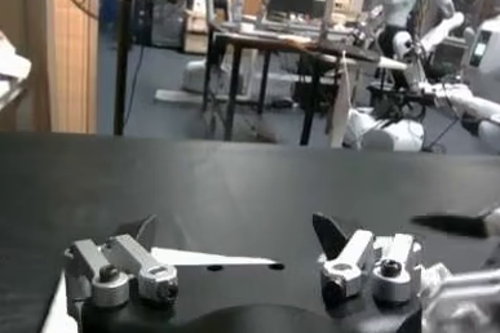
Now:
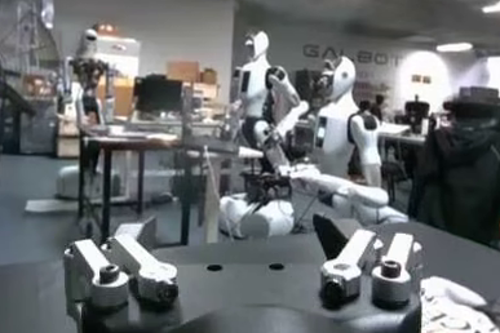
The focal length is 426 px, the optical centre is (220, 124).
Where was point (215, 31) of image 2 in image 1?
out of view
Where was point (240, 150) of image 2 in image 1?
[381, 59]
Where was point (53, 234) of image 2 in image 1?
[180, 121]
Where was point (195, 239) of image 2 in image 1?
[317, 145]
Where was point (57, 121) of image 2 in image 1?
[185, 17]
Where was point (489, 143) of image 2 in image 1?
out of view
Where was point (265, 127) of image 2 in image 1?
[407, 38]
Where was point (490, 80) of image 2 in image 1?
out of view
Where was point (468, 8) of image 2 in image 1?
out of view
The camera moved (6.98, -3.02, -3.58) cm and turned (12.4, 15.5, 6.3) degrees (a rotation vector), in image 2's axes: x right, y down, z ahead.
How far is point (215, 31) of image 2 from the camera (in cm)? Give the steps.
Match in image 1: out of view, so can't triangulate
Depth by eye ≈ 774.3 cm
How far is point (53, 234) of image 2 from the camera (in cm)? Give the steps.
Match in image 1: (180, 121)
Lens distortion: small
Without the rotation = (180, 121) rotated by (-12.4, -15.5, -6.3) degrees = (60, 230)
Shift in x = 60 − 53 = 7 px, too small to triangulate
Depth by eye ≈ 293.8 cm
